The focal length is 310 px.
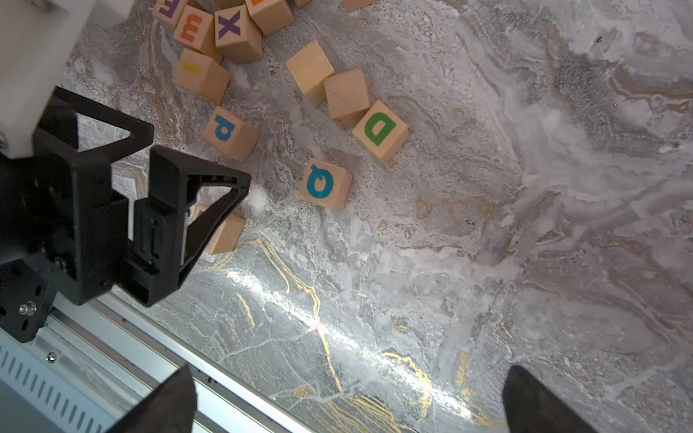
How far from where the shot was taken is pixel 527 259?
0.23 metres

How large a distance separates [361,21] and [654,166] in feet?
0.78

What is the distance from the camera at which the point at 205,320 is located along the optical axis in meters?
0.28

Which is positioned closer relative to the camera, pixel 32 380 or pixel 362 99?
pixel 362 99

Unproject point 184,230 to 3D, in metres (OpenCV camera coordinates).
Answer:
(-0.075, 0.006, 0.144)

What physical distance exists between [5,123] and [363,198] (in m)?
0.20

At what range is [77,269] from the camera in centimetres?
12.9

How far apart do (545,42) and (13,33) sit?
0.30 meters

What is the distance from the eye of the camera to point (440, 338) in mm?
240

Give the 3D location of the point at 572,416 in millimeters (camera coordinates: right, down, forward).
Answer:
(53, 43, 75)

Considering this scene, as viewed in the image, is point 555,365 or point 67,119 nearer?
point 67,119

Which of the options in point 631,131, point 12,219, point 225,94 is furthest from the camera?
point 225,94

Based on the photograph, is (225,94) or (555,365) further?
(225,94)

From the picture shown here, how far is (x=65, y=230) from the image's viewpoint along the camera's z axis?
127mm

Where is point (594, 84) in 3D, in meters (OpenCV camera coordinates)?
(0.177, -0.088, 0.223)

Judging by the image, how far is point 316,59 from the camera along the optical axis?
9.25 inches

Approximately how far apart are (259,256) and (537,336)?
0.22m

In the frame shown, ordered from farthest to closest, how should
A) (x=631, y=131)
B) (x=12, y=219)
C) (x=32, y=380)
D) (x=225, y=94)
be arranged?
(x=32, y=380) > (x=225, y=94) > (x=631, y=131) > (x=12, y=219)

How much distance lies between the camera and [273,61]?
0.902 feet

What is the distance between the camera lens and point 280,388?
264mm

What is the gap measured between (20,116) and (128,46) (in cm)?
24.9

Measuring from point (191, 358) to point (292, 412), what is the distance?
0.10 metres

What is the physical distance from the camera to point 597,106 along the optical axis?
22.3 cm
